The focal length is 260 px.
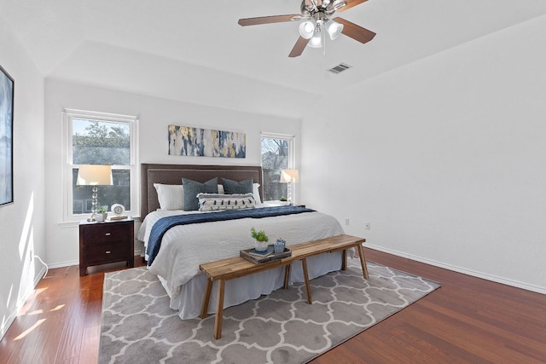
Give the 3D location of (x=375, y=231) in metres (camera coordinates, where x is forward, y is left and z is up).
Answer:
(4.27, -1.68, -0.81)

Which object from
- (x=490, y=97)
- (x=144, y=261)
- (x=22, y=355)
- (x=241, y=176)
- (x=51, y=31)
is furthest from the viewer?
(x=241, y=176)

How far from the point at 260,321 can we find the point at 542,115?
3.46m

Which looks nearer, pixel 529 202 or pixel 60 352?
pixel 60 352

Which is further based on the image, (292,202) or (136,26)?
(292,202)

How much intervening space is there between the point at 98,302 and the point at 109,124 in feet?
8.29

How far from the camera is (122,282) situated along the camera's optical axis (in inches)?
116

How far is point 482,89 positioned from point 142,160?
4.66m

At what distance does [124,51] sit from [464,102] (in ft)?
13.9

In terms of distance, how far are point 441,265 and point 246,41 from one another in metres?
3.76

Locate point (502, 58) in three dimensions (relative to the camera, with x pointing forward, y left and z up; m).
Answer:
(2.95, -2.58, 1.39)

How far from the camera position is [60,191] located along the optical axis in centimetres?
348

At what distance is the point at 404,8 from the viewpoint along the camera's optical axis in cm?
251

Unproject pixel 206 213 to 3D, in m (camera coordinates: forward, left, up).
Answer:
(3.23, 0.81, -0.39)

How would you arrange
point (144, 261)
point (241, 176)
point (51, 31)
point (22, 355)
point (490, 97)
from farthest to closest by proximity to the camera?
point (241, 176) → point (144, 261) → point (490, 97) → point (51, 31) → point (22, 355)

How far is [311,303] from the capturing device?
8.09 ft

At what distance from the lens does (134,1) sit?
91.2 inches

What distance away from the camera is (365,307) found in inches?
94.5

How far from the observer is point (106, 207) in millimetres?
3775

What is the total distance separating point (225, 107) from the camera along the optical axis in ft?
15.8

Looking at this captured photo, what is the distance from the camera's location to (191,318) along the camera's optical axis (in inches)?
86.7

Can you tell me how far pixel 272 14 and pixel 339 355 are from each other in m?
2.98

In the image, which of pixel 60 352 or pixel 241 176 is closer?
pixel 60 352
